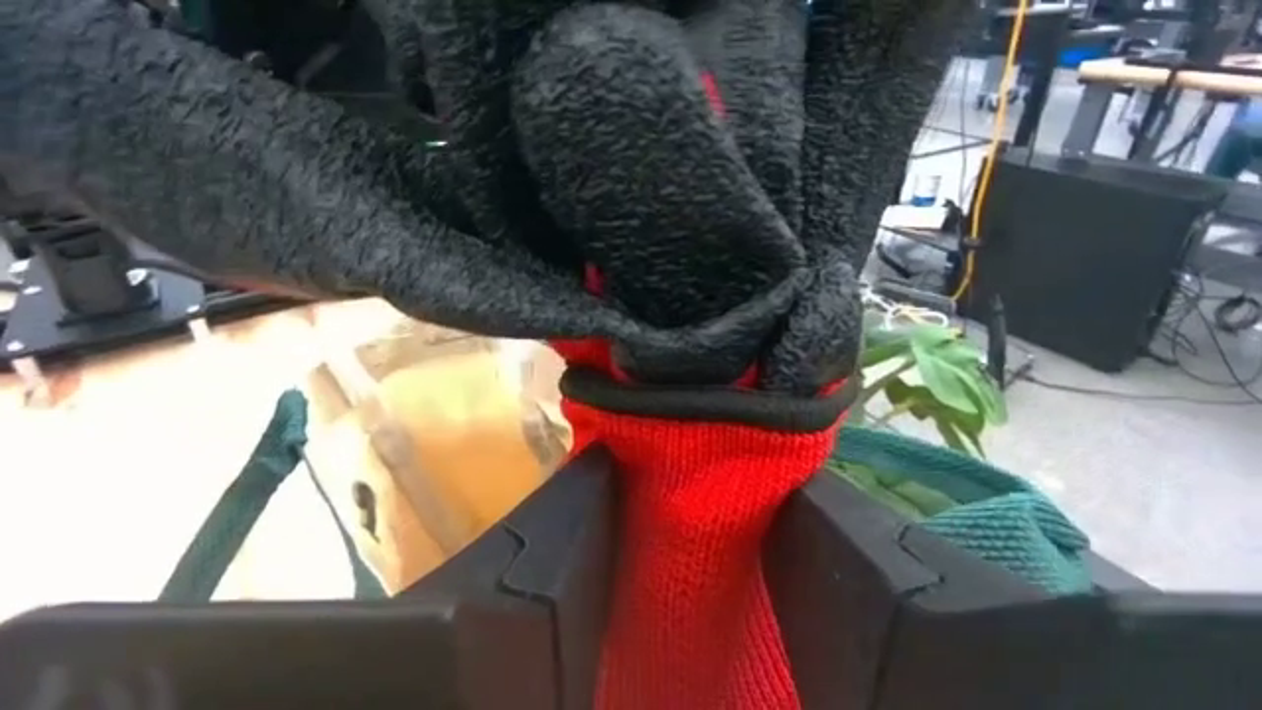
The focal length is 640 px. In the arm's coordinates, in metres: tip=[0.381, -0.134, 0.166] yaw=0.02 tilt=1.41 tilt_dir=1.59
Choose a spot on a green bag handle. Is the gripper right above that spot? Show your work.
Green bag handle: at (217, 543)
Spot straight below the gripper: (688, 466)
Error right in the picture ≈ -0.126 m
Error up in the picture ≈ 0.044 m, ignoring height (the point only appears below the landing spot because of the viewpoint)
Picture right, in the arm's axes = (cos(yaw), sin(yaw)) = (cos(0.02), sin(0.02)) = (1.000, 0.020)
Picture up, in the arm's axes = (-sin(yaw), cos(yaw)) = (-0.020, 1.000)
Move = error right · picture right + error up · picture up = -0.126 · (1.000, 0.020) + 0.044 · (-0.020, 1.000) = (-0.127, 0.041) m
Target = tip + move = (0.381, -0.134) + (-0.127, 0.041) = (0.254, -0.093) m
Length of the move = √((-0.127)² + 0.041²) = 0.133 m
Lined up (within 0.02 m)? 0.133 ≥ 0.02, so no
